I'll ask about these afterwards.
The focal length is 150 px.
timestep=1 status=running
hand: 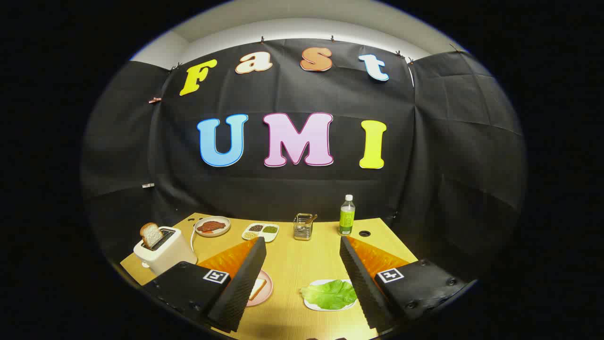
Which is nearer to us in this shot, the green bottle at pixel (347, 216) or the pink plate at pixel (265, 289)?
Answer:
The pink plate
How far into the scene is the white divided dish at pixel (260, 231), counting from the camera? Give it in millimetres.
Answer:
About 669 mm
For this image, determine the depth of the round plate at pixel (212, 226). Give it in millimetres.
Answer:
About 663 mm
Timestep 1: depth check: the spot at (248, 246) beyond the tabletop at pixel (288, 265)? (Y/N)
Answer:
N
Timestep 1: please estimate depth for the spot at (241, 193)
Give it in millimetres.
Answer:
About 841 mm
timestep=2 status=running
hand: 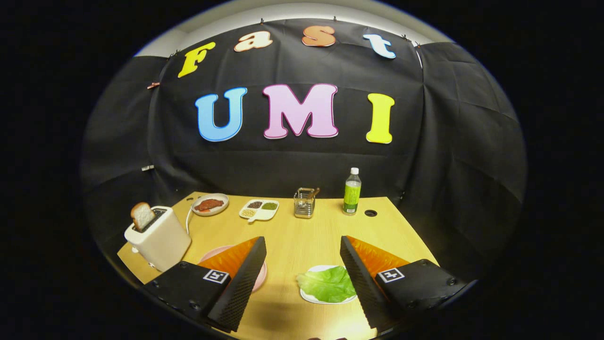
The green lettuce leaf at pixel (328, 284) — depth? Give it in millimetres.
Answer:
About 270 mm
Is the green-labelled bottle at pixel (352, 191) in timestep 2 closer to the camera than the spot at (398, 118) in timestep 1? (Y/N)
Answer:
Y
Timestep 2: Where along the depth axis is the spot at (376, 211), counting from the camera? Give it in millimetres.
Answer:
About 618 mm
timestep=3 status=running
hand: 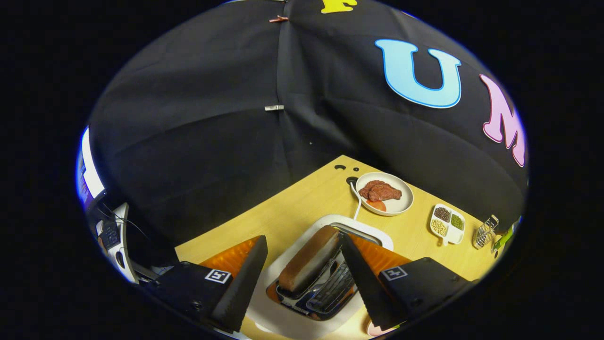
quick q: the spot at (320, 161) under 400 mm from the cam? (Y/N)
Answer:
N
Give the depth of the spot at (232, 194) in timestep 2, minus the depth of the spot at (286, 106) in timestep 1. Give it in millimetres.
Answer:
118 mm
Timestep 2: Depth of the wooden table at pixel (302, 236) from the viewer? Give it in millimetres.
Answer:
About 496 mm
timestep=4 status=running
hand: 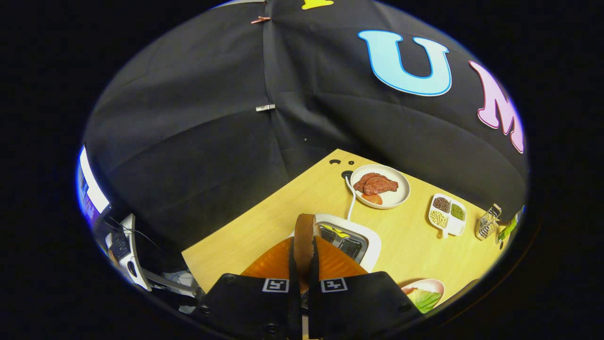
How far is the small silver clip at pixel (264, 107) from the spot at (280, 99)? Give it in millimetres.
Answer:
About 99 mm
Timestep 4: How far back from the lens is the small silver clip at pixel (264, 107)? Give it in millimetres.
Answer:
About 723 mm
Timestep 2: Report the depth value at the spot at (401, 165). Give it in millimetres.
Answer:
About 808 mm
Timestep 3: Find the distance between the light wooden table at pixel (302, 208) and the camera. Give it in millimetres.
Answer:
About 430 mm
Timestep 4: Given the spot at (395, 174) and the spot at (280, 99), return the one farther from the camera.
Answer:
The spot at (280, 99)
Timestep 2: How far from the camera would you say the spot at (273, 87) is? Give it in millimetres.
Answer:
About 643 mm
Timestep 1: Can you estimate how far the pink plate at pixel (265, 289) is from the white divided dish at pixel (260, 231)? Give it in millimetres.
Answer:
About 376 mm
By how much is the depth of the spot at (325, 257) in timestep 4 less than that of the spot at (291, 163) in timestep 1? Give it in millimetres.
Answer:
712 mm
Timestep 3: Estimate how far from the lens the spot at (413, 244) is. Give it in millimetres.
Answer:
About 295 mm
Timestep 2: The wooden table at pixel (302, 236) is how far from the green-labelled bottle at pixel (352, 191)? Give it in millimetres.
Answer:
About 264 mm
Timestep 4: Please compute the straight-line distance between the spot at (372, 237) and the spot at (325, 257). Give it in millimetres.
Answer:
About 103 mm
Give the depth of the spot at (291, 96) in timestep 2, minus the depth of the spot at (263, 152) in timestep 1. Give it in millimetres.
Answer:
-133 mm
